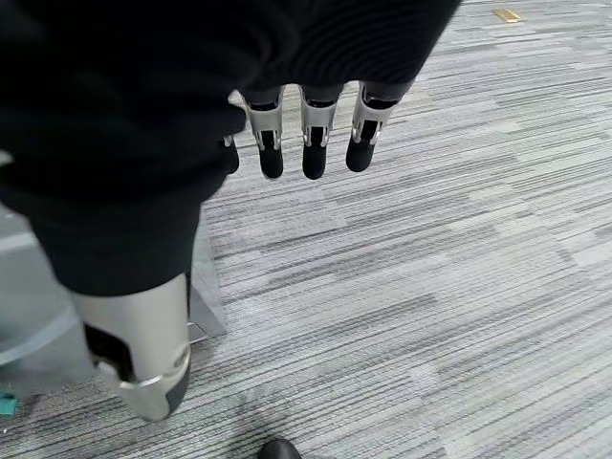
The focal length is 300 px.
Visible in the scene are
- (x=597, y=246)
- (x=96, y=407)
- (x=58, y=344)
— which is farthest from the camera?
(x=597, y=246)

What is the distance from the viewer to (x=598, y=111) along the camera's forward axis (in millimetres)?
900

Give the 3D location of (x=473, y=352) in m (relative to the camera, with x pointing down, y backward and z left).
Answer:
(0.196, -0.542, -0.328)

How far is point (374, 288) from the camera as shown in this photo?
592 millimetres

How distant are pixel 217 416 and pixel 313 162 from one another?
443 mm

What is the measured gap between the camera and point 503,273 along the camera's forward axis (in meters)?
0.620

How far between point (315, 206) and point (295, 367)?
13.33 inches

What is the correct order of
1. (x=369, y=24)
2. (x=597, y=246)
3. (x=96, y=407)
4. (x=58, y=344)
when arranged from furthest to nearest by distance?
(x=597, y=246)
(x=96, y=407)
(x=58, y=344)
(x=369, y=24)

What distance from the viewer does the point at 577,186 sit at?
0.745 meters

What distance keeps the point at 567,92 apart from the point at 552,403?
3.115 ft

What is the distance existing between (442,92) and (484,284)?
0.594 meters

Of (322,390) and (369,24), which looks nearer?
(369,24)

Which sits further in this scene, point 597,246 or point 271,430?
point 597,246

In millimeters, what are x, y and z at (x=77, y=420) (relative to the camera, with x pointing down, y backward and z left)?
(271, -461, 325)

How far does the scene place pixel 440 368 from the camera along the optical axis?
0.528 metres

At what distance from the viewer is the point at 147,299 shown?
0.218 ft

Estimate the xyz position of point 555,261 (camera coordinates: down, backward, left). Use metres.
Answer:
(0.039, -0.638, -0.558)

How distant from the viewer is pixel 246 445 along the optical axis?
1.512 ft

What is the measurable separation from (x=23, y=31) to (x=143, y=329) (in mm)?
57

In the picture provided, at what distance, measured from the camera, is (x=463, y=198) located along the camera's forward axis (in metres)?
0.706

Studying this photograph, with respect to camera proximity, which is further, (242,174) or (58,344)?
(242,174)

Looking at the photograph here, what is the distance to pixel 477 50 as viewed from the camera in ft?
3.275

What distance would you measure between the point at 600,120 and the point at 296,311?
1082 mm
